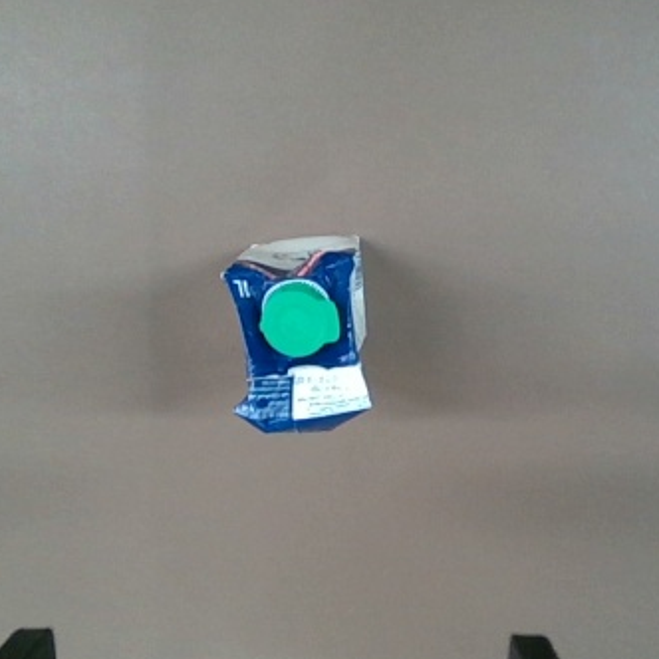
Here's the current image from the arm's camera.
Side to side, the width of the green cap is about 33 millimetres.
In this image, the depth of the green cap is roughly 330 millimetres.
